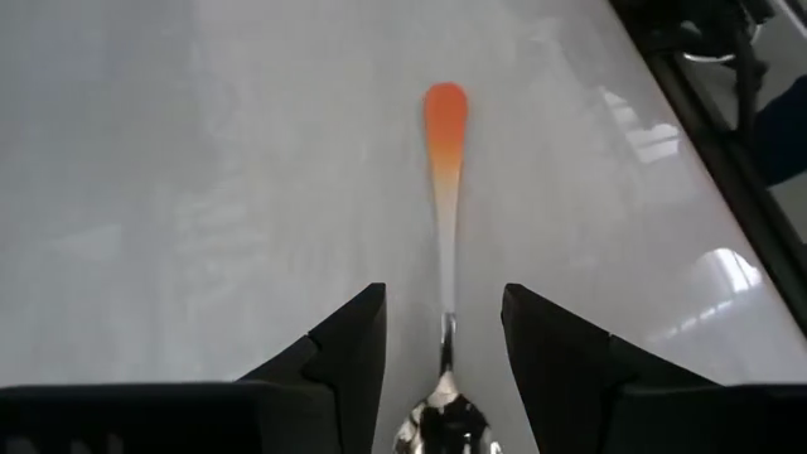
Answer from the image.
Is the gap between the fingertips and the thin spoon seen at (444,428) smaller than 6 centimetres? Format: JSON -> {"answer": true}
